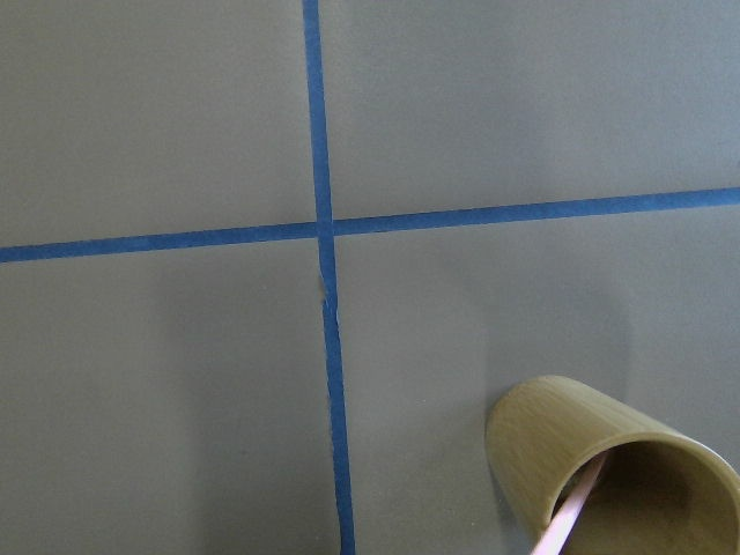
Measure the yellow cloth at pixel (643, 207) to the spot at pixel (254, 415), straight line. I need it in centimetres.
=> yellow cloth not visible
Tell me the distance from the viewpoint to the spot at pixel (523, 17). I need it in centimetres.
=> 33.8 cm
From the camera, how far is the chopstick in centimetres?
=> 21.1 cm
